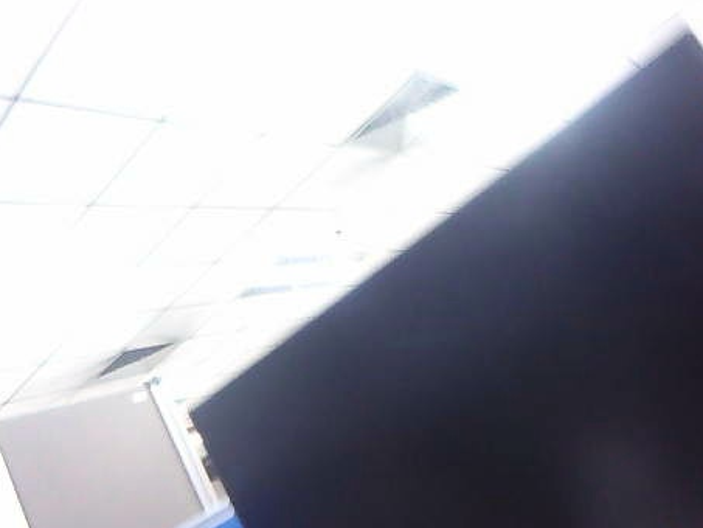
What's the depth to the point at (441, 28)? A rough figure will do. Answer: Maybe 344 centimetres.
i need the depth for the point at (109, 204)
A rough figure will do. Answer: Close to 341 centimetres.
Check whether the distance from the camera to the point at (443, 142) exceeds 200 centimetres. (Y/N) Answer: Y
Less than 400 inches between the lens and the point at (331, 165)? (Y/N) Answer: Y
